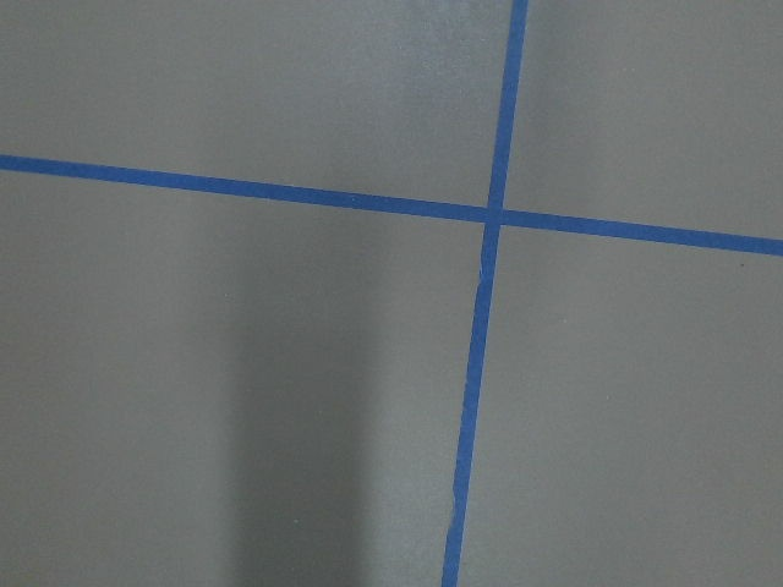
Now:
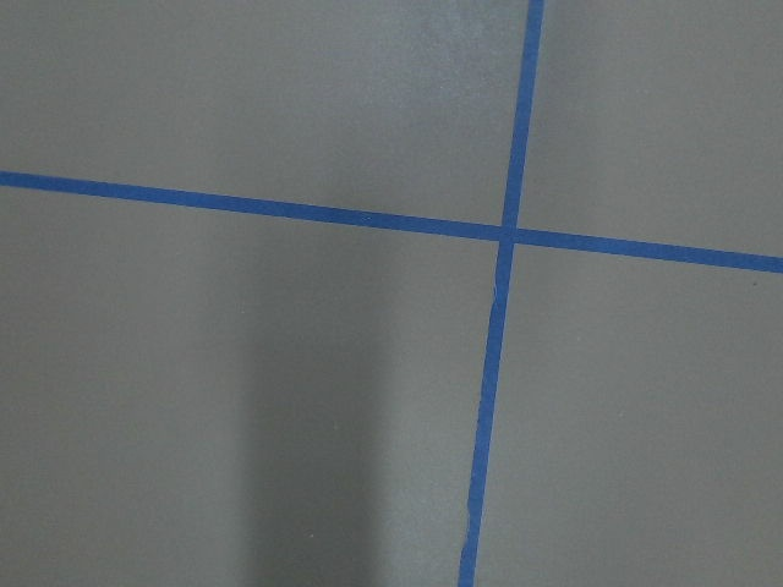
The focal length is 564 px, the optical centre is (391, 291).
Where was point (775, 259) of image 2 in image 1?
[764, 241]
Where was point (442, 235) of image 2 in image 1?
[427, 216]
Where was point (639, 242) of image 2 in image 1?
[626, 223]
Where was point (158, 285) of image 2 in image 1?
[141, 268]
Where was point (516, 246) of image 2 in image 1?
[503, 227]
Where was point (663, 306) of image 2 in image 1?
[651, 288]
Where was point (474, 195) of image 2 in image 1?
[459, 175]
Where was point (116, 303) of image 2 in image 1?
[99, 286]
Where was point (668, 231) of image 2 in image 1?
[656, 212]
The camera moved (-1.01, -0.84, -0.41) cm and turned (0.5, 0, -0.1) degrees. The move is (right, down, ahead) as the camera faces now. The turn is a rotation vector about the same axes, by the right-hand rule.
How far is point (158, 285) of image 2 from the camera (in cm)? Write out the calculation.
In image 1: (141, 268)
Lens distortion: small
Without the rotation = (141, 268) rotated by (-0.5, 0, 0.1) degrees = (141, 272)
Parallax in x = 141 − 158 = -17 px
Pixels from centre = 141 − 391 = -250 px
Depth = (focal length × move right − pixels from centre × move ahead) ÷ parallax = (564 × (-1.01) − (-250) × (-0.41)) ÷ (-17) = (-569.64 − 102.5) ÷ (-17) = -672.14 ÷ (-17) = 39.5 cm
